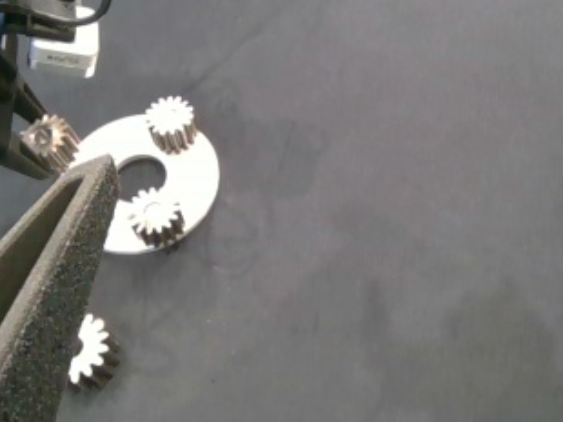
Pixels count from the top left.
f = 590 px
1. Where should a highlight box go to cover the small gear at (173, 126), right or left?
Left
2. With y measured upward from the image's bottom edge, is the y of the small gear at (173, 126) greater than the y of the smaller gear at (157, 215)?
Yes
3. If you counted objects on each side of the photo's vertical midline, which side's count, left or right, would include the small gear at (173, 126)?
Left
